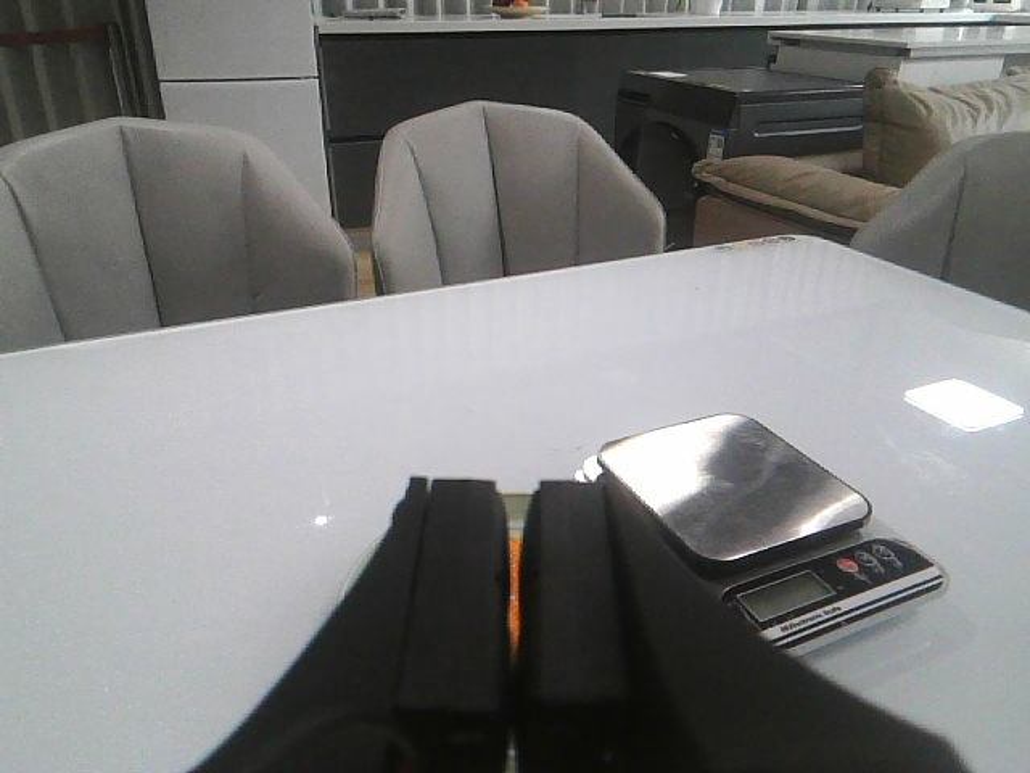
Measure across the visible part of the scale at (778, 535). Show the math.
Real size ≈ 19.5 cm
Edges: (656, 430), (877, 622)
Size in the image = sqrt((877 - 656)^2 + (622 - 430)^2) = 293 px
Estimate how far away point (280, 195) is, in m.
1.081
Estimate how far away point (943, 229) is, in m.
1.093
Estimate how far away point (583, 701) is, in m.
0.076
